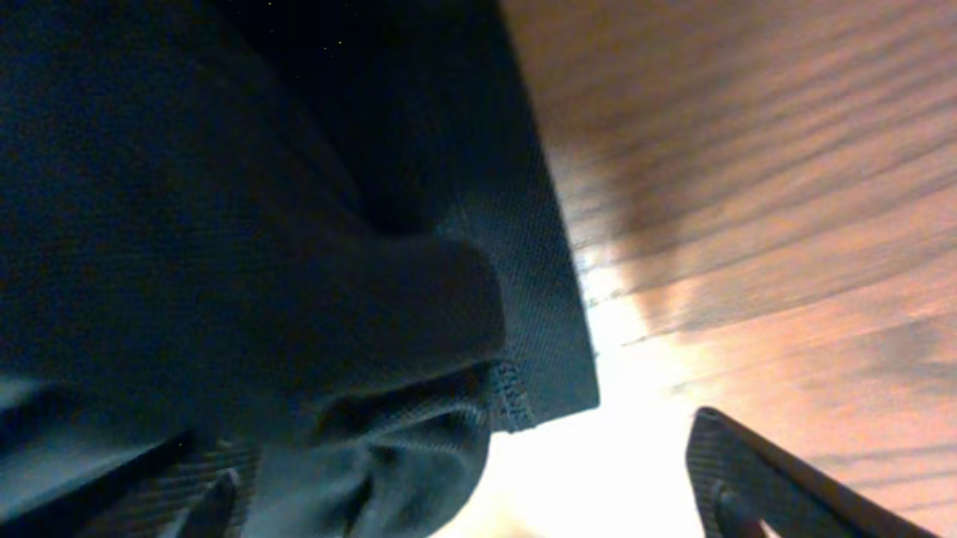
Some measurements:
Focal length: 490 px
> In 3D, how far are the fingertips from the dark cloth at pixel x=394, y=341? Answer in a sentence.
The fingertips are 2.7 centimetres from the dark cloth at pixel x=394, y=341.
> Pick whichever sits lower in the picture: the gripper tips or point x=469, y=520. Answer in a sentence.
Point x=469, y=520 is lower in the picture.
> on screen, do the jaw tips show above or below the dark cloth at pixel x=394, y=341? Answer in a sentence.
In the camera image, the jaw tips are below the dark cloth at pixel x=394, y=341.
